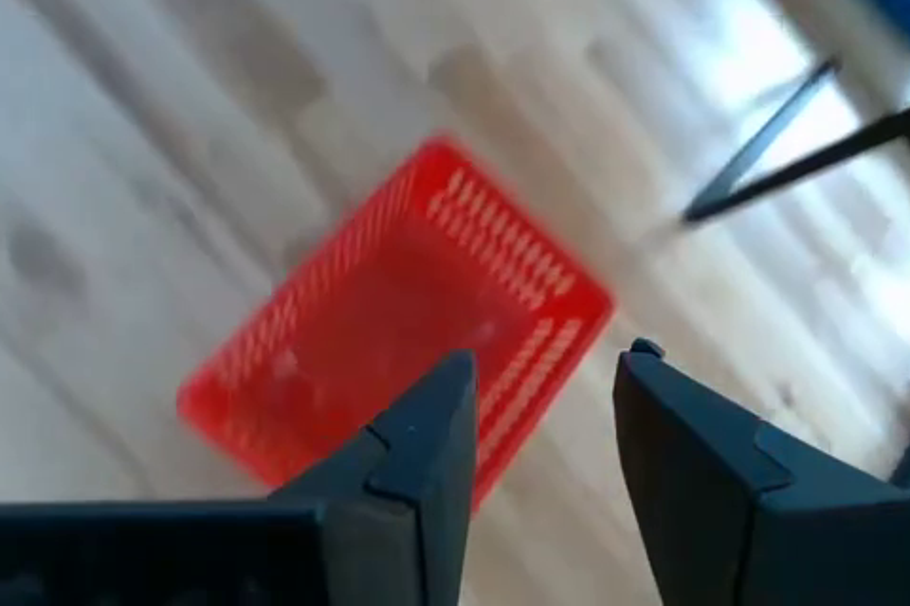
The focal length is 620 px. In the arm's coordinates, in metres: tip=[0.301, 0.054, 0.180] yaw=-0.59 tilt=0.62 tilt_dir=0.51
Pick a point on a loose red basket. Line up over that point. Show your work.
Loose red basket: pixel (385, 334)
Spot straight below the gripper: (386, 377)
Error right in the picture ≈ 0.000 m
Error up in the picture ≈ 0.020 m
Picture right, in the arm's axes = (cos(yaw), sin(yaw)) = (cos(-0.59), sin(-0.59)) = (0.831, -0.556)
Picture up, in the arm's axes = (-sin(yaw), cos(yaw)) = (0.556, 0.831)
Move = error right × picture right + error up × picture up = 0.000 × (0.831, -0.556) + 0.020 × (0.556, 0.831) = (0.011, 0.017) m
New position = tip + move = (0.301, 0.054) + (0.011, 0.017) = (0.312, 0.071) m
Distance to move = √(0.011² + 0.017²) = 0.02025 m
Lined up to begin with (within 0.02 m)? 0.02025 ≥ 0.02, so no
